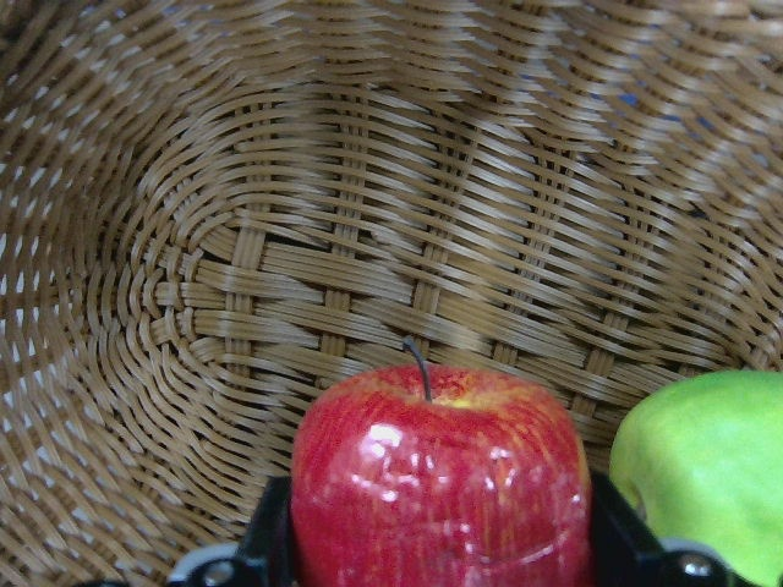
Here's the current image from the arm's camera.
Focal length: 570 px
(1) Need the left-right offset of the green apple at pixel (x=702, y=465) wrt the fingertips.
Solution: 7.0 centimetres to the right
(2) Up or down, and how much, to bring the fingers in line with the red apple at pixel (x=441, y=483) in the wrist camera picture?
Solution: 2.4 centimetres up
(3) Could you estimate how far the red apple at pixel (x=441, y=483) is from the camera?
Solution: 11.7 centimetres
(4) which way in the cam pic up or down so the jaws face the green apple at pixel (x=702, y=465)
Solution: Up
